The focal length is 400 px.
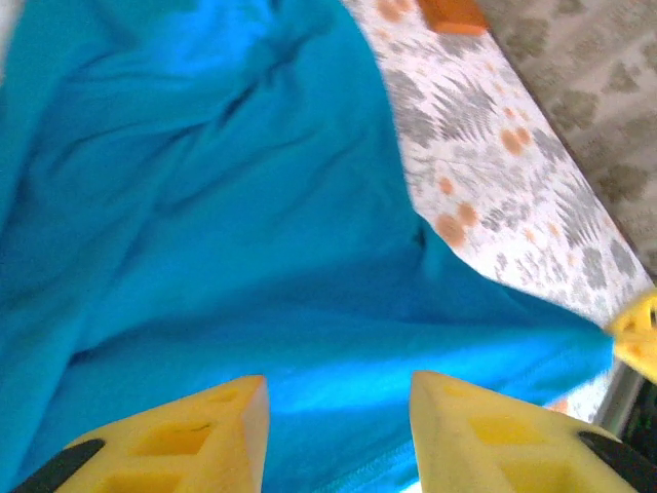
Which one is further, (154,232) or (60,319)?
(154,232)

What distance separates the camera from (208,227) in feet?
0.921

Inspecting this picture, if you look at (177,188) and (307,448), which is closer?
(307,448)

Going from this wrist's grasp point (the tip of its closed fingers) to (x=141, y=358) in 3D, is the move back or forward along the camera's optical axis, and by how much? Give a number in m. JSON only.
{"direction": "forward", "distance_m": 0.139}

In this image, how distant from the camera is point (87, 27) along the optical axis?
0.276 m

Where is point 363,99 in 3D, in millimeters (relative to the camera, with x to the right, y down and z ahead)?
(30, -141, 379)

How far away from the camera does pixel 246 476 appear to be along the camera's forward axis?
0.075 metres

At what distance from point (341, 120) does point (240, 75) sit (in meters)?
0.096

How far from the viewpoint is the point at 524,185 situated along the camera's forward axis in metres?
0.522

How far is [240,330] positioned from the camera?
260mm

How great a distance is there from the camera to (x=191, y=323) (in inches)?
9.93

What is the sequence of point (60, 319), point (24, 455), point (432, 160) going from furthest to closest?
point (432, 160), point (60, 319), point (24, 455)

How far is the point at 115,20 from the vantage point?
0.925 feet

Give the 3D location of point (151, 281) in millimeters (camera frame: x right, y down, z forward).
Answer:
(-114, 22, 250)

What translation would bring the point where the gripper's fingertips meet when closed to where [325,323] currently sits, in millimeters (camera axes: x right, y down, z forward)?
(-6, 18, 184)

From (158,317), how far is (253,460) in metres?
0.190

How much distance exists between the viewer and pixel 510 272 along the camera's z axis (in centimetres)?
44.3

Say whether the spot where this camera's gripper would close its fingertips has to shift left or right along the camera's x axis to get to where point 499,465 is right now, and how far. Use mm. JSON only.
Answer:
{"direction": "right", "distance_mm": 22}

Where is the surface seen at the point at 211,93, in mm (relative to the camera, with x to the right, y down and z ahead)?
(-93, -119, 310)

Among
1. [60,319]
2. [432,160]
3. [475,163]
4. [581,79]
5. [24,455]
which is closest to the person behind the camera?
[24,455]

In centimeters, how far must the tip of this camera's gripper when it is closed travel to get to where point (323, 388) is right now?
15.7

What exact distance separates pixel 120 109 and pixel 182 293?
13.7cm

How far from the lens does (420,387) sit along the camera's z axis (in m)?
0.084

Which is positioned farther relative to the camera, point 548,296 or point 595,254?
point 595,254

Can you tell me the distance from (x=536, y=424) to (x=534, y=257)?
459mm

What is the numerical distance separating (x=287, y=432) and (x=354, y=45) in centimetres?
33.6

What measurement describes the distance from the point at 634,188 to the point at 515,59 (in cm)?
28.5
